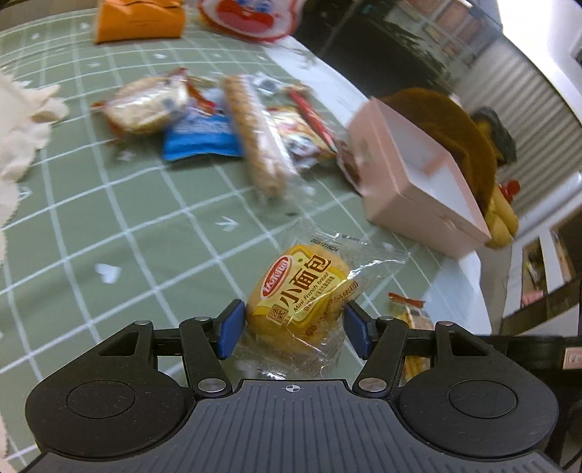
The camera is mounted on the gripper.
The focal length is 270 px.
> So how far away from us is the blue packet seen at (200, 138) in this picture? Measure in centimetres. Just the number.
22.4
> depth of the red-and-white bag seen at (251, 18)
Measure in centimetres. Just the number.
39.8
> If you measured straight from the blue packet seen at (200, 138) to the green checked tablecloth seen at (108, 218) with a ruler, what would you get? Measure in centimetres. Just the number.
10.9
> What's the distance from my viewpoint to the yellow mini French bread packet seen at (301, 291)? Measure in centimetres. Just the number.
13.0
